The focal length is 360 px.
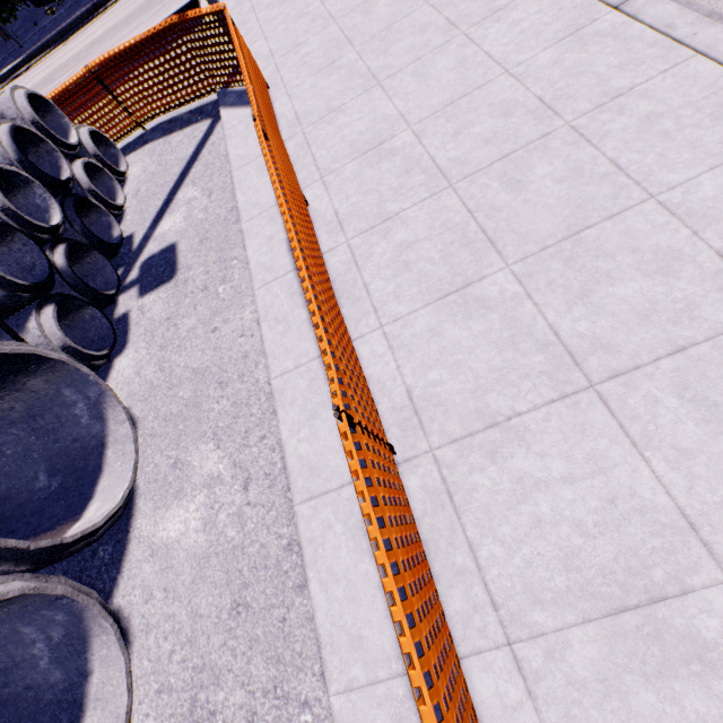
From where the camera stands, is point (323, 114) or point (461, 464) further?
point (323, 114)

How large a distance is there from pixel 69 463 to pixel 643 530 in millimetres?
5608

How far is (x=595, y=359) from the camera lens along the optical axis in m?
2.67

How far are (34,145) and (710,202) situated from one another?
8.43 m

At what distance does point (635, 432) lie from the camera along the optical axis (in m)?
2.40

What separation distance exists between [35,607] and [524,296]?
15.7 ft

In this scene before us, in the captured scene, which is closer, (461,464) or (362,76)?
(461,464)

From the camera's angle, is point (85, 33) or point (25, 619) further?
point (85, 33)

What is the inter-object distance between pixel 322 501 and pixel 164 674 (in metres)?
1.97

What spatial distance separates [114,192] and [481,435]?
7798 millimetres

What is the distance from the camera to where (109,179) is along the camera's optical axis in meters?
6.68

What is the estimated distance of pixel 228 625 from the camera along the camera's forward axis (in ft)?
9.78

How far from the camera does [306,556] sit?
9.31 feet

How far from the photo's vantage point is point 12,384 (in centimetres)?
381

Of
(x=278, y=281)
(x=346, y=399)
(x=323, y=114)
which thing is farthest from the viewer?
(x=323, y=114)

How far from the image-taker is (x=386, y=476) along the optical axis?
228cm

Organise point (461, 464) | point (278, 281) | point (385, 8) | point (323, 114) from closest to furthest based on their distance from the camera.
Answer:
1. point (461, 464)
2. point (278, 281)
3. point (323, 114)
4. point (385, 8)

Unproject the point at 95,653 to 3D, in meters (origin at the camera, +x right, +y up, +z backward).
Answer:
(-2.31, -2.54, -3.14)

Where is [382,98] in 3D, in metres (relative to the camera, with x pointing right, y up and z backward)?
(0.29, 3.58, -4.93)

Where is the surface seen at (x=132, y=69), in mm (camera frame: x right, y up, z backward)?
(-4333, 5532, -6848)

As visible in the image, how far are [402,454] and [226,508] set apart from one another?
1815 mm

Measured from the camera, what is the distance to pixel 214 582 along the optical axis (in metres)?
3.18

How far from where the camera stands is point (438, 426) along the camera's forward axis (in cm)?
288
